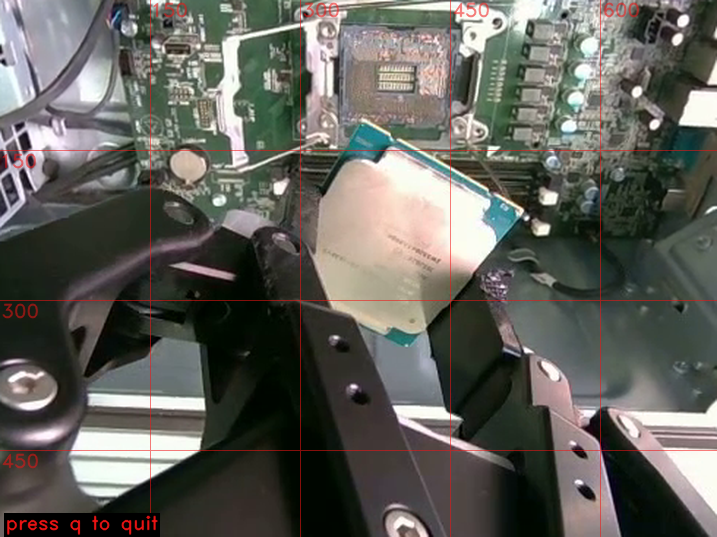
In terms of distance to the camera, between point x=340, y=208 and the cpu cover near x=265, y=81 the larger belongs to the cpu cover near x=265, y=81.
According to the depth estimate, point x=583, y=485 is 8.6 centimetres from the camera.
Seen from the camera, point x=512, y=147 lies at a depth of 32.2 centimetres.
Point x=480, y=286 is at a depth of 14.4 centimetres.
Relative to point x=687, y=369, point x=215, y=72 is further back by 4.5 centimetres.
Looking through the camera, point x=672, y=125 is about 31.1 centimetres away.
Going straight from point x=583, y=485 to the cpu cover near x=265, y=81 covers 26.6 centimetres.
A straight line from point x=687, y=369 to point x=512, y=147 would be 14.3 centimetres long.
